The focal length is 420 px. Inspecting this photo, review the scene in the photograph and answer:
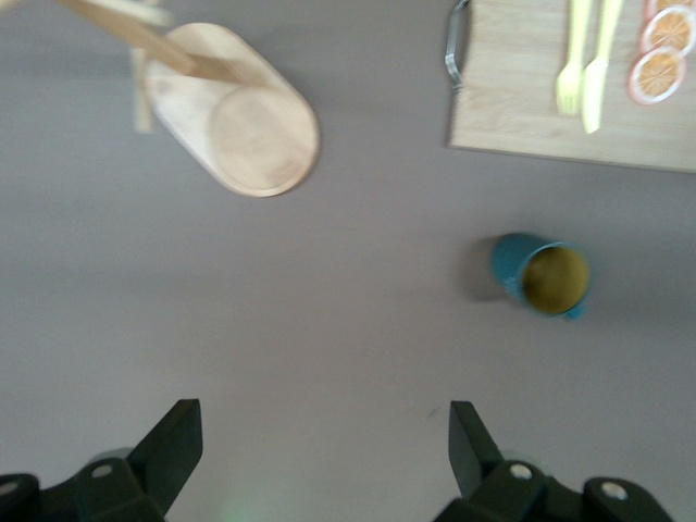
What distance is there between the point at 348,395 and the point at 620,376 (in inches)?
14.86

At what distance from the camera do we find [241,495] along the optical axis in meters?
0.62

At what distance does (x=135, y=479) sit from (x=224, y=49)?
19.06 inches

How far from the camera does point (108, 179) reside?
20.27 inches

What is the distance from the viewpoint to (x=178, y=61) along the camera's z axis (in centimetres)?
44.5

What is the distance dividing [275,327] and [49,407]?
0.34 m

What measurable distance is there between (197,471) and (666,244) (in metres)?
0.71

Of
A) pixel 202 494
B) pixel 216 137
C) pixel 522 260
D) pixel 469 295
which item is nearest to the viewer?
pixel 522 260

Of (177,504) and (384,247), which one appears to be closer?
(384,247)

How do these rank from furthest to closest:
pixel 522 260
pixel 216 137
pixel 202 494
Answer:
1. pixel 202 494
2. pixel 216 137
3. pixel 522 260

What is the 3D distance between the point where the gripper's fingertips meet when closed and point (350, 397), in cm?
43.5

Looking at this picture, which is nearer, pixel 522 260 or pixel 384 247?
pixel 522 260

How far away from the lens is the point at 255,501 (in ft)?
2.03

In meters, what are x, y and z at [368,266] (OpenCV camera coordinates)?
(0.021, 0.002, 0.542)

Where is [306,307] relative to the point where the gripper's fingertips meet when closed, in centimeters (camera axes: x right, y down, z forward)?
(-4.9, -0.8, 38.9)

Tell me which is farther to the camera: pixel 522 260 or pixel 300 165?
pixel 300 165

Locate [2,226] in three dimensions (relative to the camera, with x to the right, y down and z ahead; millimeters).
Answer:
(-439, -49, 526)

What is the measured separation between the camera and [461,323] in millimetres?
560

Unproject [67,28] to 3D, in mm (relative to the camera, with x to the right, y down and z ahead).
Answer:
(-324, -271, 478)

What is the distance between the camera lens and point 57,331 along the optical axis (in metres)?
0.56

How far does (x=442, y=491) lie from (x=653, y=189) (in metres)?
0.50

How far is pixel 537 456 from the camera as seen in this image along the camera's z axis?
0.60 m

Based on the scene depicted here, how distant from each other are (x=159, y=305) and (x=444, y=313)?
37.5 cm

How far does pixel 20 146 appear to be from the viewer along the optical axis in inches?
19.90

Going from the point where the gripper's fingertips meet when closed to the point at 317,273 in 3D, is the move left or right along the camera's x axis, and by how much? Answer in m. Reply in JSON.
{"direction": "left", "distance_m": 0.034}

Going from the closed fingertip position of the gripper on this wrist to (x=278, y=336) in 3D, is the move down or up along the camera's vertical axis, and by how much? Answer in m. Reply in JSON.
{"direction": "down", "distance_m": 0.032}

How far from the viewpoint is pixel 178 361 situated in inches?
22.40
